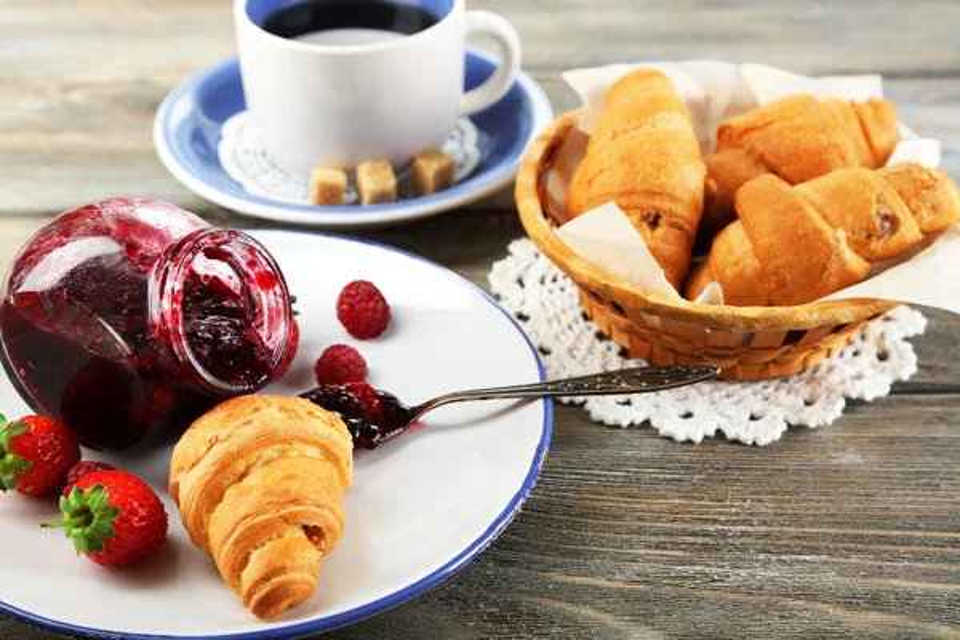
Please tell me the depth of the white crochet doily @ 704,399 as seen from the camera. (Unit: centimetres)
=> It's about 60 cm away.
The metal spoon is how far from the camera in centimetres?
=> Close to 56 cm.
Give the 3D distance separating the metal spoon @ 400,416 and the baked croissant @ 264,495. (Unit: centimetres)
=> Just about 8 cm.
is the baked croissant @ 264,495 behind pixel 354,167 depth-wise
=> no
